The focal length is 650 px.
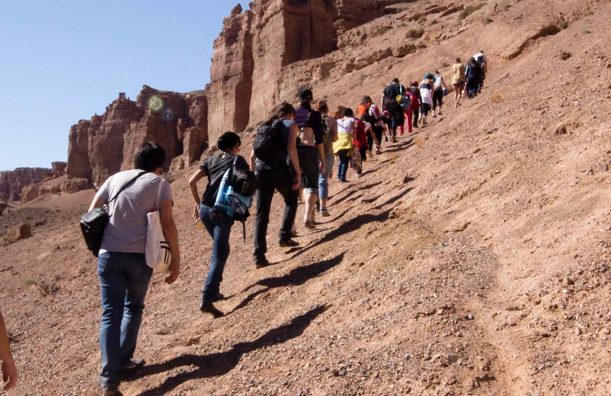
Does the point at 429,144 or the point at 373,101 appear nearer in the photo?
the point at 429,144

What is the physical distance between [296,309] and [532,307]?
7.85 ft

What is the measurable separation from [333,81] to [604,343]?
34465mm

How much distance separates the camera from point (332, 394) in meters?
4.41

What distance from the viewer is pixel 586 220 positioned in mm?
5862

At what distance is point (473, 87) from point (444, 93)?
3.67 metres

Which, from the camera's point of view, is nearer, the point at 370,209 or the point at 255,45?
the point at 370,209

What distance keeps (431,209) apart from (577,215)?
8.11ft

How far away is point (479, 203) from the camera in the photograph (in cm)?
771

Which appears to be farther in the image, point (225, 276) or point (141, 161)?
point (225, 276)

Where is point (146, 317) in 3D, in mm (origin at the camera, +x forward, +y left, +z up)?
(8358, 2025, -1525)

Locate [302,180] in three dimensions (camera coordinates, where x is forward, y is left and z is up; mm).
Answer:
(10075, 50, 273)

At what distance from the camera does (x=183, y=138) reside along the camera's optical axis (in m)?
76.0

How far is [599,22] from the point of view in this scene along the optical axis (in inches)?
699

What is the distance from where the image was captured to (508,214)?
6.95 metres

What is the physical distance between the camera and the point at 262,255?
8.43m

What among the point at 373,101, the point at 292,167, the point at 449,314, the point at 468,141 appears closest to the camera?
the point at 449,314

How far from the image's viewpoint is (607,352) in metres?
4.05

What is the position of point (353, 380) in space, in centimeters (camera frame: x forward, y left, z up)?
(451, -33, -124)

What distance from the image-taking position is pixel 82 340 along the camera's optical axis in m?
8.35

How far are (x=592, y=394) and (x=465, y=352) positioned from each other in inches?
34.8

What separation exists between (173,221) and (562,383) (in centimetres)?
322

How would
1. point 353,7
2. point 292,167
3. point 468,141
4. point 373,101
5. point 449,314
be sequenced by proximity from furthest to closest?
1. point 353,7
2. point 373,101
3. point 468,141
4. point 292,167
5. point 449,314
